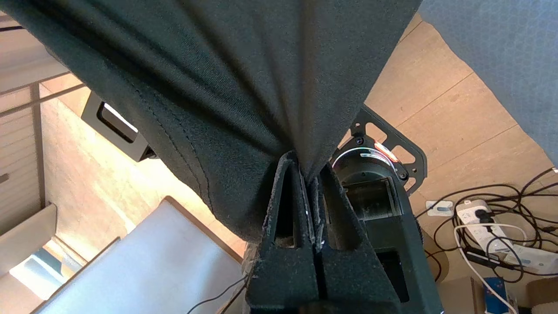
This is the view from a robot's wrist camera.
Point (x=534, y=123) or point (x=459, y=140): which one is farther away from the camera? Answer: point (x=459, y=140)
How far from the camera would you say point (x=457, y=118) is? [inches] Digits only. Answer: 45.8
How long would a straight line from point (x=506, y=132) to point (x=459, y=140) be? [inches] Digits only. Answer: 6.5
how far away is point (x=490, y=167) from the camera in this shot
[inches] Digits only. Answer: 47.9
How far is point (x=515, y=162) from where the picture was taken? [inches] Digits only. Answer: 45.9
